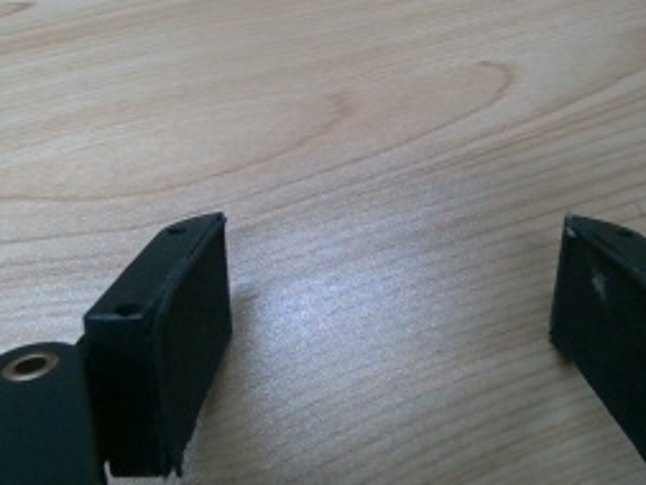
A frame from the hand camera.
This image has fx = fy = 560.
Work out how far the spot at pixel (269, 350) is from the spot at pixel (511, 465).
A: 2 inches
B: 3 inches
A
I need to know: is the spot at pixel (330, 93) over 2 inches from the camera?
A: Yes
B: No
A
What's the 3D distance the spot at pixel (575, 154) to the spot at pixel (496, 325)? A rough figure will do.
2 inches
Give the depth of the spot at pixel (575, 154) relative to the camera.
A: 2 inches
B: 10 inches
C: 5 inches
C
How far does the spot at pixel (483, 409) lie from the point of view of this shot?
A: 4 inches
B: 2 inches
A
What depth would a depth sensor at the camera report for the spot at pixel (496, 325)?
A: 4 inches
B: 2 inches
A
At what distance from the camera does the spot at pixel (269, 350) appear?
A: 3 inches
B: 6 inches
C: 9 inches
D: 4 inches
D
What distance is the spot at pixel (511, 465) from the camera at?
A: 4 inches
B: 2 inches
A
